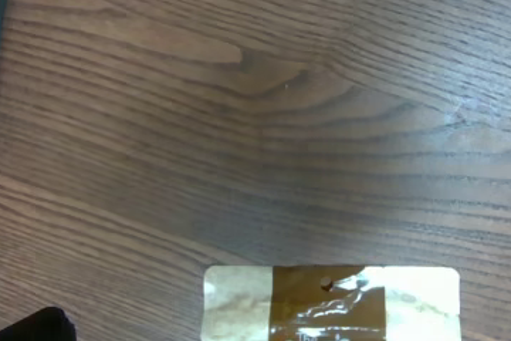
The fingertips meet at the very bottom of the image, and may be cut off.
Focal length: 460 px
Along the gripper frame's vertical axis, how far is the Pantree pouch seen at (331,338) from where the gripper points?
down by 136 mm
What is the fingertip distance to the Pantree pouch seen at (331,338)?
188 mm
